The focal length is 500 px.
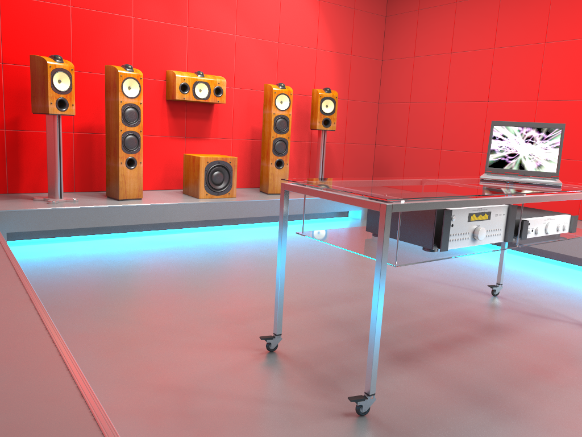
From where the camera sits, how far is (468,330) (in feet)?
7.71

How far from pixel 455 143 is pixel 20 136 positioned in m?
4.07

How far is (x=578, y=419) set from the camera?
1.64 metres

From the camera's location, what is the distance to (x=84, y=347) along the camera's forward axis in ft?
6.40

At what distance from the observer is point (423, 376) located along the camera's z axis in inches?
73.6

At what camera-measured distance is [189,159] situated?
442 centimetres

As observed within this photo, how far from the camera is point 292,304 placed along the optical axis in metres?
2.57

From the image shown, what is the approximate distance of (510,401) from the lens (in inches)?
68.0

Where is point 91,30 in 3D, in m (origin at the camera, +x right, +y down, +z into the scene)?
(-1.64, -1.55, 4.15)

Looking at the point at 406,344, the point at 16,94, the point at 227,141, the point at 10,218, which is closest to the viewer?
the point at 406,344

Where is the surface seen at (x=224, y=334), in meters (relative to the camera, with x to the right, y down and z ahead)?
(-0.29, 0.49, 2.15)

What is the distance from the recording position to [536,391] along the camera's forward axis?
180 cm

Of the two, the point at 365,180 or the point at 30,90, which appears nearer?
the point at 365,180

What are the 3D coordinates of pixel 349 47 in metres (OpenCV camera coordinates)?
(0.67, -1.94, 5.73)

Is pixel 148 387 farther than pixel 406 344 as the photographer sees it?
No

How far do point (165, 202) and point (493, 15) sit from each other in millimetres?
3560

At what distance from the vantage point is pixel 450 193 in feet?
5.59

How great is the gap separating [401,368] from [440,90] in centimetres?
413

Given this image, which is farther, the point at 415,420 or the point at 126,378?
the point at 126,378

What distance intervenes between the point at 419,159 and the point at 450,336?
3677 mm

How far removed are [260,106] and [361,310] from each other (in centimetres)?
318

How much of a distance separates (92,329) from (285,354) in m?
0.83

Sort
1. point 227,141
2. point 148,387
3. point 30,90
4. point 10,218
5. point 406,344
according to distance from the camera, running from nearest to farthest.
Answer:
point 148,387, point 406,344, point 10,218, point 30,90, point 227,141
